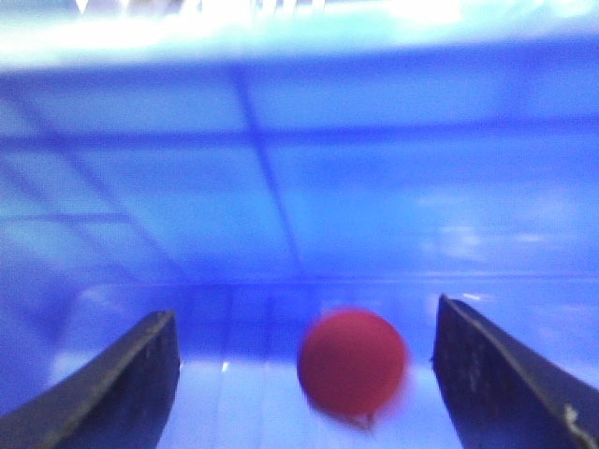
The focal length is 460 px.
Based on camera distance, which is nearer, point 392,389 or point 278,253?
point 392,389

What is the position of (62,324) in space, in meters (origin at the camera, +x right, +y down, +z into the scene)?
(-0.131, 0.062, 0.260)

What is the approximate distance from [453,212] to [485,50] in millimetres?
85

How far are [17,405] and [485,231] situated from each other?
236 mm

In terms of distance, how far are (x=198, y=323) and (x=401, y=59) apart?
192mm

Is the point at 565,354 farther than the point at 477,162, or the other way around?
the point at 565,354

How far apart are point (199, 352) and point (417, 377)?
0.388 ft

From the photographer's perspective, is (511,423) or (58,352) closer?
(511,423)

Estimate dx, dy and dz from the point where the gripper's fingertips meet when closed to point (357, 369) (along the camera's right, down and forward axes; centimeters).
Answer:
(1.9, 2.4, 5.1)

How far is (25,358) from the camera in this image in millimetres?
232

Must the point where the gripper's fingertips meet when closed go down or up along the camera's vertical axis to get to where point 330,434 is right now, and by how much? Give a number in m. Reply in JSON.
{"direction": "down", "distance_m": 0.079}

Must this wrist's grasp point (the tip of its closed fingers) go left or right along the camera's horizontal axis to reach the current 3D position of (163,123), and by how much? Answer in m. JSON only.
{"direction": "left", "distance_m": 0.047}

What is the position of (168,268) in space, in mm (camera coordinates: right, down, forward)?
(-72, 31, 260)

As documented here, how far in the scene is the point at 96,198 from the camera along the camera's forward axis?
0.198 meters

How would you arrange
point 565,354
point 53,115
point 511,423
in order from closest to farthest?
point 511,423
point 53,115
point 565,354

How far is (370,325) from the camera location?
0.174 metres

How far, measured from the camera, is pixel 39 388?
0.790ft

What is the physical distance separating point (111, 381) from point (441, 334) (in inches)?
2.90

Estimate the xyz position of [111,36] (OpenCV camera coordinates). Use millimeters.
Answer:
(-57, -54, 143)

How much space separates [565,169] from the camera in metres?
0.167

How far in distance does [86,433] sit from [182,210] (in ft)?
0.457

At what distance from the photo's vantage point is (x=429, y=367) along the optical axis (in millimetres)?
243

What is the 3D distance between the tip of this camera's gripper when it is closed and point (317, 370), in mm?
58

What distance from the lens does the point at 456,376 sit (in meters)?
0.103

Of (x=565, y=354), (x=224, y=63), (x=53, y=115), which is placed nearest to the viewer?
(x=224, y=63)

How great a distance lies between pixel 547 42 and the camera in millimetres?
123

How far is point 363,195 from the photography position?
0.616ft
